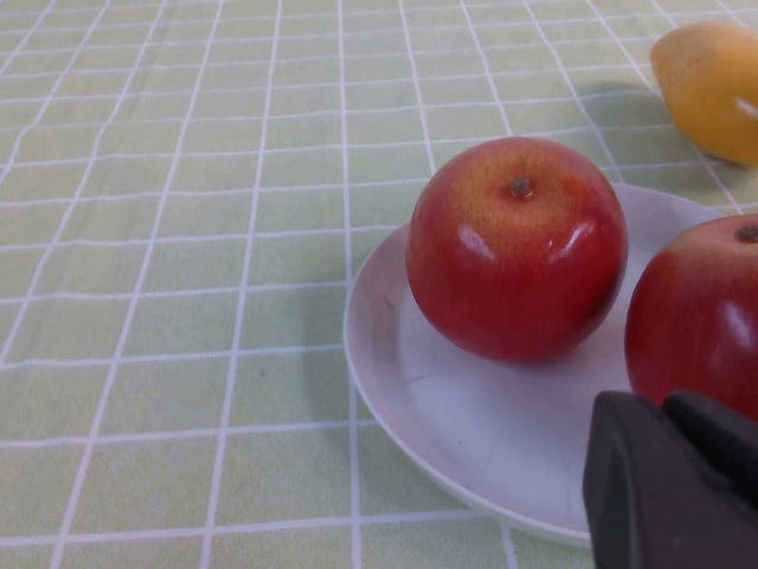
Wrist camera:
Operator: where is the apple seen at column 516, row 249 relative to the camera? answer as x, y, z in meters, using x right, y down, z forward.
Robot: 0.046, -0.014, 0.232
